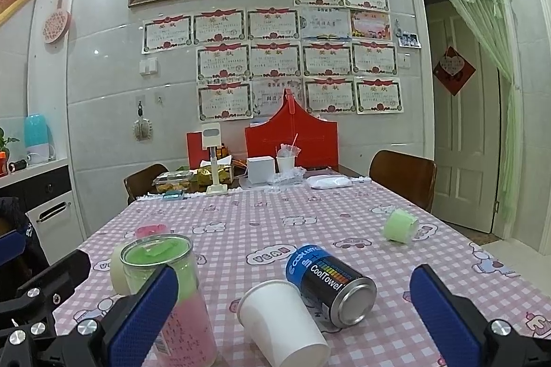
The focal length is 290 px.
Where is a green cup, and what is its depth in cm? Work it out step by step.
Pixel: (400, 225)
Edge pixels: (394, 242), (408, 212)
Apparent size = sqrt((408 - 394)^2 + (242 - 212)^2) = 33 px
Real size: about 6.0 cm
Depth = focal length * real size / apparent size = 290 * 6.0 / 33 = 52.7 cm
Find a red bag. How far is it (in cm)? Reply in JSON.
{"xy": [318, 141], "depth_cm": 129.6}
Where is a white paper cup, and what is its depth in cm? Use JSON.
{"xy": [285, 328], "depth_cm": 23.8}
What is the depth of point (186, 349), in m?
0.224
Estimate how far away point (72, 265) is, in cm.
11.9
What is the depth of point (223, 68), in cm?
136.8
